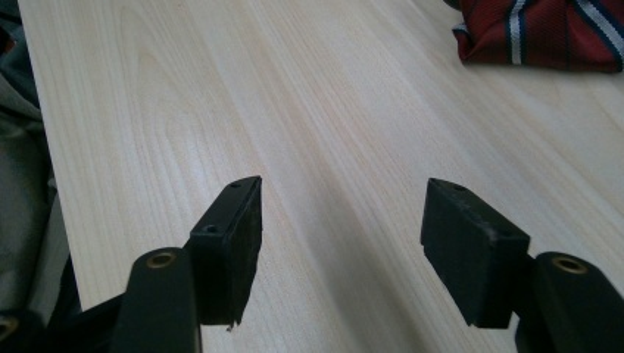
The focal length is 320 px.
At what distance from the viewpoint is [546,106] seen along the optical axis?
14.4 centimetres

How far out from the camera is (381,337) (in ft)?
0.419

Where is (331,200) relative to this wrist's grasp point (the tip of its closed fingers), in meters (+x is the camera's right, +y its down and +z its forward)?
(0.000, 0.005, 0.034)

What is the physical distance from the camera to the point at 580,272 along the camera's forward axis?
2.44 inches

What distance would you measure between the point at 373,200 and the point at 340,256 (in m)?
0.029

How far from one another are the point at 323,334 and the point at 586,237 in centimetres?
11.3

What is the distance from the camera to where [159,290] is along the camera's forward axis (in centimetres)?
5.6

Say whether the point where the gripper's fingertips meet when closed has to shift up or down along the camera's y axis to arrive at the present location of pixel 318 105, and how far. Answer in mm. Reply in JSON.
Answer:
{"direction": "up", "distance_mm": 42}

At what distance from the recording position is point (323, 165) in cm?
15.2

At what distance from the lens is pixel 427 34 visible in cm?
16.3

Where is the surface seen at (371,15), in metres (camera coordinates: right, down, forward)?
(0.032, -0.087, 0.172)

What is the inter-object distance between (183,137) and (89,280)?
8.3 cm

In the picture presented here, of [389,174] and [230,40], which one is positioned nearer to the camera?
[389,174]

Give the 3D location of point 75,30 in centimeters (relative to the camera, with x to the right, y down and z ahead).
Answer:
(-15.2, -9.5, 20.5)

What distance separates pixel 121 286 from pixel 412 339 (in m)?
0.133

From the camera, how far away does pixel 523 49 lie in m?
0.141

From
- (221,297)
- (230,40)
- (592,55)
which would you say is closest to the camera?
(221,297)

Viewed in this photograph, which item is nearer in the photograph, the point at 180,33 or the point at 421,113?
the point at 421,113

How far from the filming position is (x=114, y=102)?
0.600 feet

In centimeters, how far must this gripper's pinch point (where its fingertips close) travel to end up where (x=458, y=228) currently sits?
4.3

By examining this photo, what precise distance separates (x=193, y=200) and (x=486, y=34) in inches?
6.18

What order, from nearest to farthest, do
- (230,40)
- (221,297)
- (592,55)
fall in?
(221,297)
(592,55)
(230,40)

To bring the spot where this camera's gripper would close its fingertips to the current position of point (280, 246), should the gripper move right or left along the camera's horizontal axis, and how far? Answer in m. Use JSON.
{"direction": "left", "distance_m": 0.023}

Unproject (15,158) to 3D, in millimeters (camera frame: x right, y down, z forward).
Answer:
(-238, -15, 255)

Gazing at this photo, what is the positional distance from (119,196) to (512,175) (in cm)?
18.9

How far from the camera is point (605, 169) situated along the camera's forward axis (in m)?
0.133

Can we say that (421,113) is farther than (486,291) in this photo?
Yes
